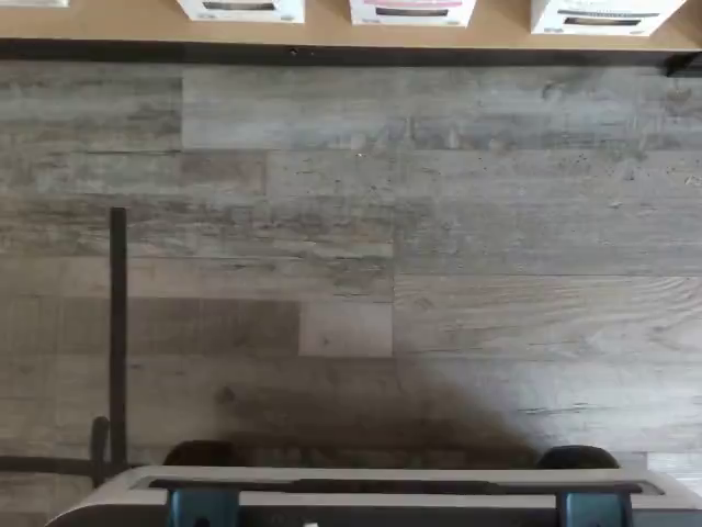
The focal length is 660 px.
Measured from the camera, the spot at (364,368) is 30 inches away.
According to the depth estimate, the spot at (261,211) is 30 inches from the camera.
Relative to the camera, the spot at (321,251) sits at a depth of 30 inches.
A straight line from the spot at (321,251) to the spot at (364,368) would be 6 inches long.
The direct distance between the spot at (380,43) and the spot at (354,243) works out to 9 inches.
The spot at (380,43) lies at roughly 27 inches from the camera.
